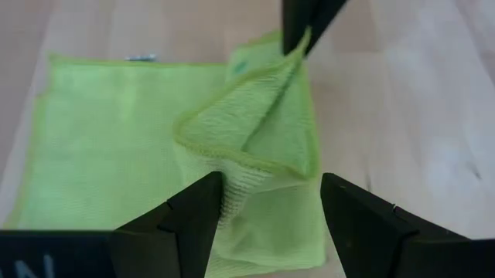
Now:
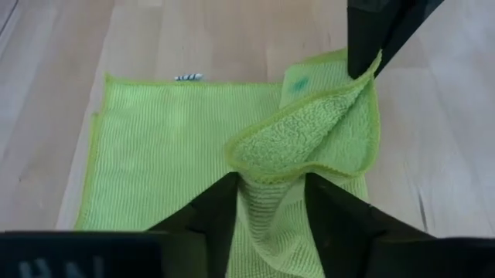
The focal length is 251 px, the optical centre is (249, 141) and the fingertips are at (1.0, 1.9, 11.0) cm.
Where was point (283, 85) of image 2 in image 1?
[228, 66]
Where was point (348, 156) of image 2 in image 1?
[288, 138]
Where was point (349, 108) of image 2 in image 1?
[284, 88]
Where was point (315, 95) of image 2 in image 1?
[247, 75]
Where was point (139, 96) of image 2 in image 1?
[88, 75]
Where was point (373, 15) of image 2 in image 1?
out of view
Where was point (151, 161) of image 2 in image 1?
[100, 142]
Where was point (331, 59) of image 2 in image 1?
[269, 39]
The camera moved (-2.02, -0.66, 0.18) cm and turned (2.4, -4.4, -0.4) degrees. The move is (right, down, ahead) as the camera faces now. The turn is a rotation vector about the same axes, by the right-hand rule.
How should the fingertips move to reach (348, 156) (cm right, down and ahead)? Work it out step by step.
Match in image 1: (288, 138)
Lens distortion: small
Without the rotation = (288, 138) rotated by (-2.4, 4.4, 0.4) degrees = (308, 149)
Parallax in x = 308 - 348 = -40 px
Pixels from centre = 308 - 249 = 59 px
Depth = (focal length * move right - pixels from centre * move ahead) / parallax = (251 * (-2.02) - 59 * 0.18) / (-40) = (-507.02 - 10.62) / (-40) = -517.64 / (-40) = 12.9 cm
Right of the camera = (x - centre x) * depth / focal length = (348 - 249) * 12.9 / 251 = 5.1 cm
Down from the camera = (y - centre y) * depth / focal length = (156 - 141) * 12.9 / 251 = 0.8 cm
Offset = (right, down, depth) - fingertips = (5.1, 0.8, 12.9) - (1.0, 1.9, 11.0) = (4.1, -1.1, 1.9) cm
Would closing now pinch that exact spot? no
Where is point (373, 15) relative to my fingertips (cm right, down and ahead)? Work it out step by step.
Match in image 1: out of view, so can't triangulate
Depth: about 12.3 cm
Right of the camera = (x - centre x) * depth / focal length = (373 - 249) * 12.3 / 251 = 6.1 cm
Down from the camera = (y - centre y) * depth / focal length = (15 - 141) * 12.3 / 251 = -6.2 cm
Offset = (right, down, depth) - fingertips = (6.1, -6.2, 12.3) - (1.0, 1.9, 11.0) = (5.1, -8.1, 1.3) cm
Would closing now pinch that exact spot? no
